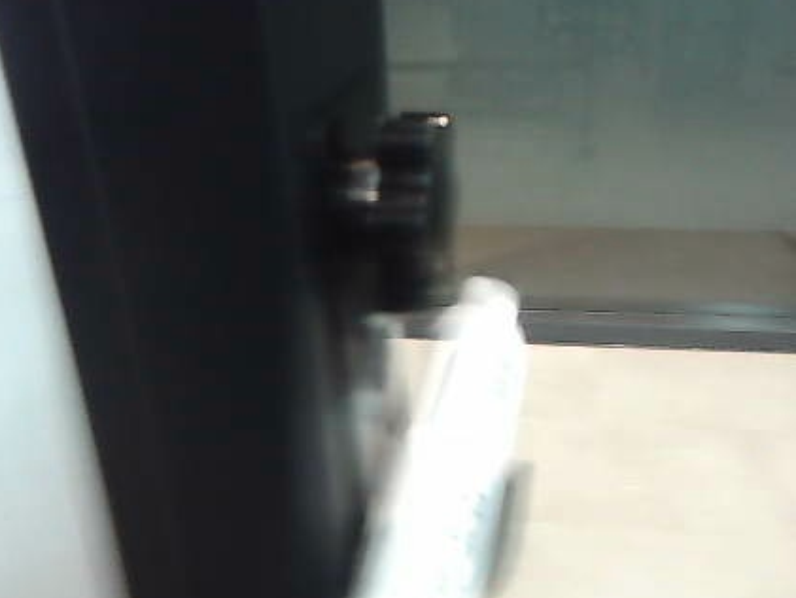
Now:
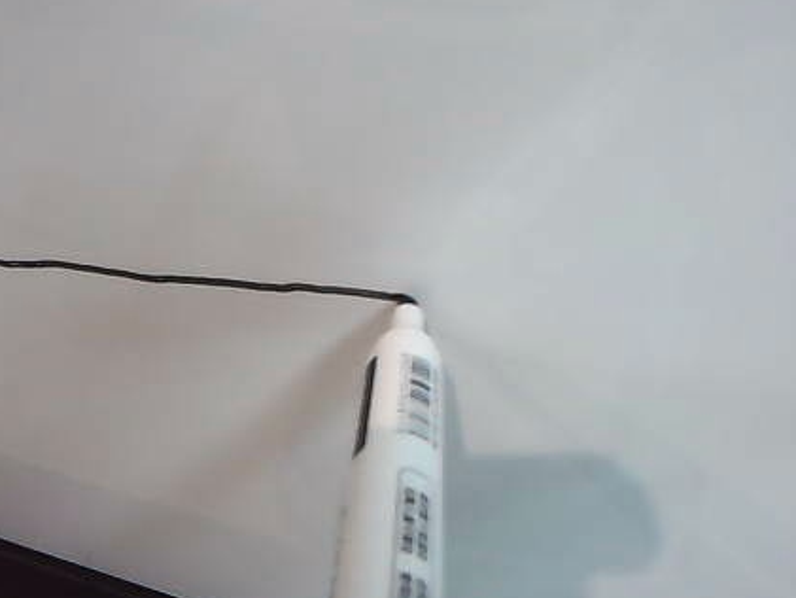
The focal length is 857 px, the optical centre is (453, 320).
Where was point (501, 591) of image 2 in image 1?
out of view
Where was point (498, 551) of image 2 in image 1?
out of view
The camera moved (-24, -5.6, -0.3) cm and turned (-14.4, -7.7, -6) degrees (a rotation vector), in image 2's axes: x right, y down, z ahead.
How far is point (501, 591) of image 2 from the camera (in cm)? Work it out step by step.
Match in image 1: out of view, so can't triangulate
Depth ≈ 26.1 cm
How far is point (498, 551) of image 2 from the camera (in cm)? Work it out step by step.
Match in image 1: out of view, so can't triangulate
Depth ≈ 25.2 cm
